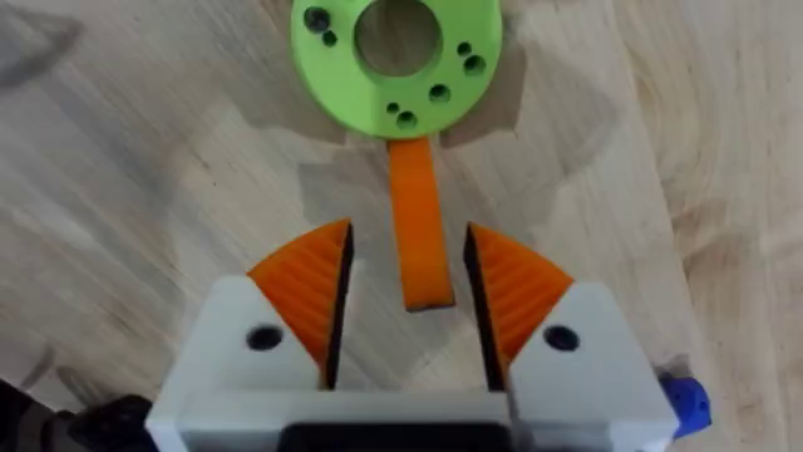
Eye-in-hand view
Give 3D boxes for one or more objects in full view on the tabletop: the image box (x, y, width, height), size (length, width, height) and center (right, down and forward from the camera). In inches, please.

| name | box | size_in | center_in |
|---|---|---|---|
| orange rectangular block | [388, 138, 66, 173] | [1.5, 0.8, 3.6] | [0.3, -0.4, 8.0] |

